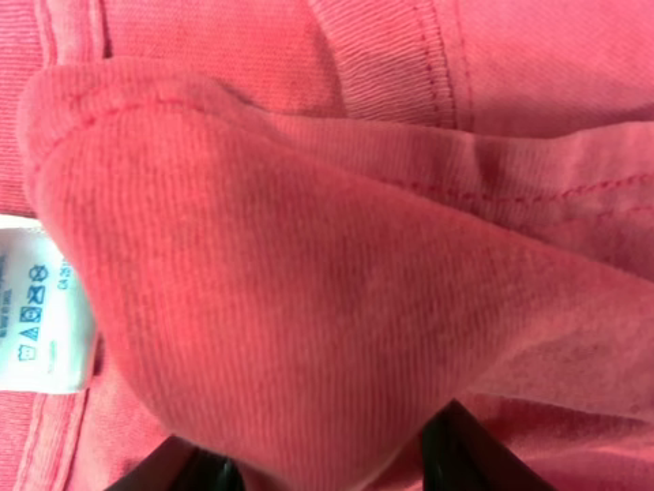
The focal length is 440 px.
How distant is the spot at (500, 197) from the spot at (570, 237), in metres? 0.021 m
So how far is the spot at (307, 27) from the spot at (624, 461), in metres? 0.136 m
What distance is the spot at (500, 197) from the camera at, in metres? 0.091 m
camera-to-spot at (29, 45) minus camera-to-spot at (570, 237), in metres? -0.024 m
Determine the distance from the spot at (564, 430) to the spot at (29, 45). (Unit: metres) 0.137 m
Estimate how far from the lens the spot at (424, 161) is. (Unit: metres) 0.087 m
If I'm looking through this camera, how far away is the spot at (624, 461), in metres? 0.118 m
